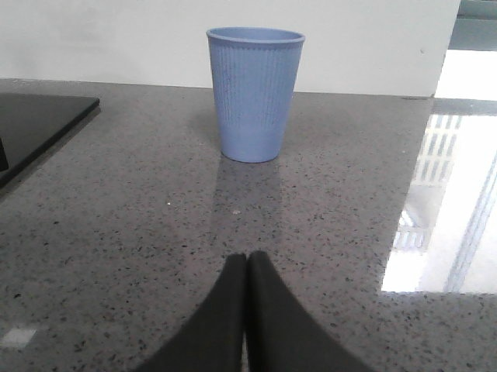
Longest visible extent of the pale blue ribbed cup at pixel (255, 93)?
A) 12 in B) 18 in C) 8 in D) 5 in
D) 5 in

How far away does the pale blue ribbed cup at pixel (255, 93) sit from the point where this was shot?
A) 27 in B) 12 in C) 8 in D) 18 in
B) 12 in

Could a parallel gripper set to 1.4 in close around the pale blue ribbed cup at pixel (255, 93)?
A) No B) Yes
A) No

